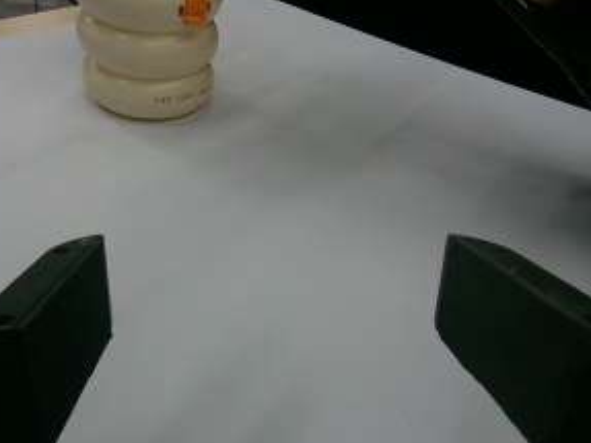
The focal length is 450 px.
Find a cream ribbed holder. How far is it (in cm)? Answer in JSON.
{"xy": [147, 27], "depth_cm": 28.6}
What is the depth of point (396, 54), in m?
0.500
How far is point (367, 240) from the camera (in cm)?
27.4
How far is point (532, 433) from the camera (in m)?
0.077
